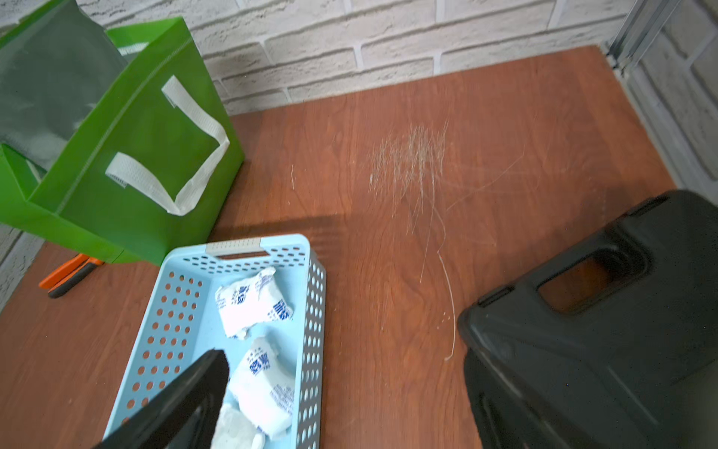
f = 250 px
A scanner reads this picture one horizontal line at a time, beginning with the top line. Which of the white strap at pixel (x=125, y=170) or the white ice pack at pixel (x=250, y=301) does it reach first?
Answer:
the white strap
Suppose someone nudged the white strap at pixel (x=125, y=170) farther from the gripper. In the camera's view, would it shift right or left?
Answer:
left
